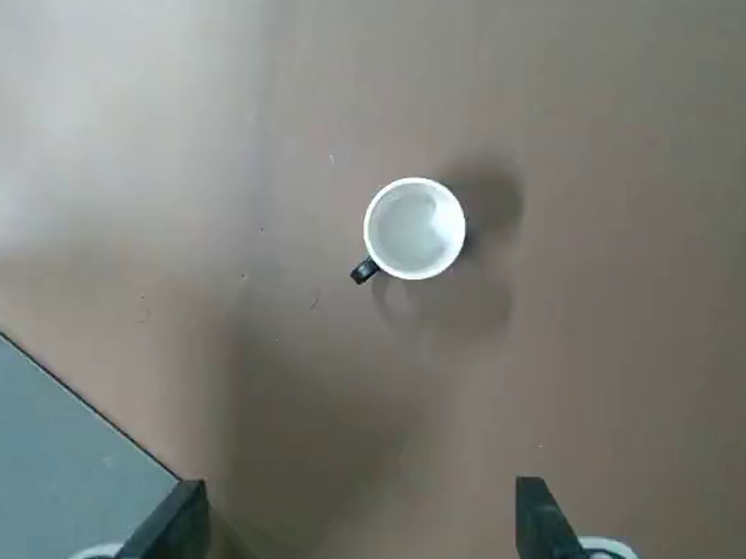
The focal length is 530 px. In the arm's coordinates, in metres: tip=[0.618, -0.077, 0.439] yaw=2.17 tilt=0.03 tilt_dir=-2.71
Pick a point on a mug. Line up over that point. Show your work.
Mug: at (416, 227)
Going straight down, the gripper lands at: (387, 316)
Offset right in the picture ~ 0.033 m
Offset up in the picture ~ 0.098 m
Picture right, in the arm's axes = (cos(yaw), sin(yaw)) = (cos(2.17), sin(2.17)) = (-0.564, 0.826)
Picture up, in the arm's axes = (-sin(yaw), cos(yaw)) = (-0.826, -0.564)
Move = offset right * picture right + offset up * picture up = 0.033 * (-0.564, 0.826) + 0.098 * (-0.826, -0.564) = (-0.100, -0.028) m
Target = tip + move = (0.618, -0.077) + (-0.100, -0.028) = (0.518, -0.105) m
Distance to move = sqrt((-0.100)**2 + (-0.028)**2) = 0.104 m
Lined up already (within 0.02 m)? 0.104 >= 0.02, so no
